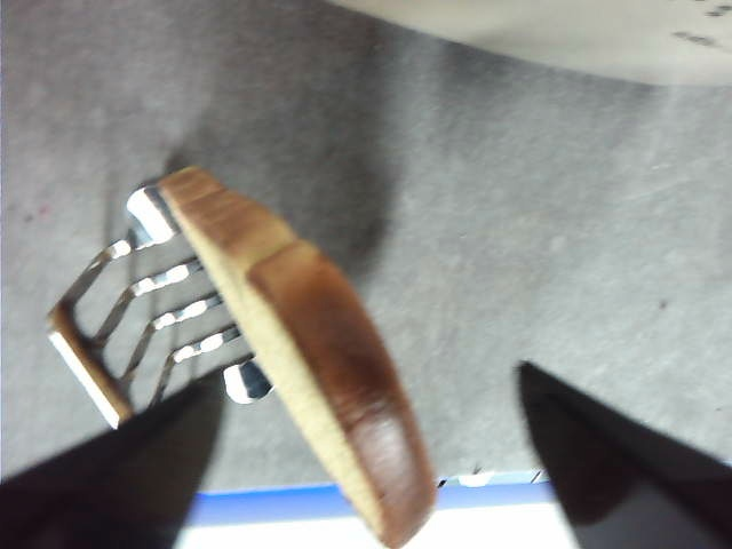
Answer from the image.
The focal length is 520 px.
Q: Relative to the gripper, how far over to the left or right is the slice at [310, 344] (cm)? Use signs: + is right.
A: -1.2
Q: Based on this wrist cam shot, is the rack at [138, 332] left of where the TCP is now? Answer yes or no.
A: Yes.
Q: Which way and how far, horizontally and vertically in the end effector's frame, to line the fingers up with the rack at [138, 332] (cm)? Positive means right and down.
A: (-10.8, 3.7)
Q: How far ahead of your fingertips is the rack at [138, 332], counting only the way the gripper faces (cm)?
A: 10.1
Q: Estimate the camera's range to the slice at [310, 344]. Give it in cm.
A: 10.1
